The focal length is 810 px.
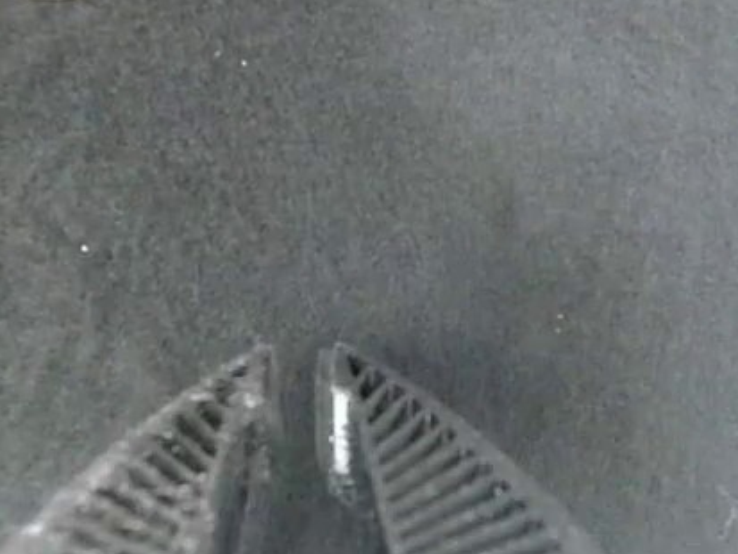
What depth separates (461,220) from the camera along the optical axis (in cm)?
17.1

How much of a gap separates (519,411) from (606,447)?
23 mm

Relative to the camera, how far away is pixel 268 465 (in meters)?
0.141

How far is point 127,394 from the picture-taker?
0.141m

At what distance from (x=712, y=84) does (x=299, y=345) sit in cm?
12.5

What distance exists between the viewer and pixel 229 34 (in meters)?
0.158

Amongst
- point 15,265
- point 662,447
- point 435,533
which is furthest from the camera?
point 662,447

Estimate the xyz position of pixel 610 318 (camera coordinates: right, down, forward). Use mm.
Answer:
(53, 9, 182)

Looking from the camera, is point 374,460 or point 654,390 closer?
point 374,460

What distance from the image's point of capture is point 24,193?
0.458 ft

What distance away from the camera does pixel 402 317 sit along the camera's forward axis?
163 mm

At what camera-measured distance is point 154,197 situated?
0.148 meters

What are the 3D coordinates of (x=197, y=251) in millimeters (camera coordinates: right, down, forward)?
(-32, -5, 149)

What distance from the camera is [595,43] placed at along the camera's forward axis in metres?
0.191

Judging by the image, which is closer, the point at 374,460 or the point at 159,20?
the point at 374,460

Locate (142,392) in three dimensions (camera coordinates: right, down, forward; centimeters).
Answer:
(-4.0, 2.0, 14.2)

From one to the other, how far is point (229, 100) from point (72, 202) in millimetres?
36

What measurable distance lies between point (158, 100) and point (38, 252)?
36mm

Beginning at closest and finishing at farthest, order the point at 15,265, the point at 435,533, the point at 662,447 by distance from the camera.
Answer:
the point at 435,533, the point at 15,265, the point at 662,447

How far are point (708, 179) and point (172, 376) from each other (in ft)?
0.443

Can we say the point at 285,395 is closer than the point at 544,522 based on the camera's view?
No

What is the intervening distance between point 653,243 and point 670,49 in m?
0.049

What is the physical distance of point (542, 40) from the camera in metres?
0.186
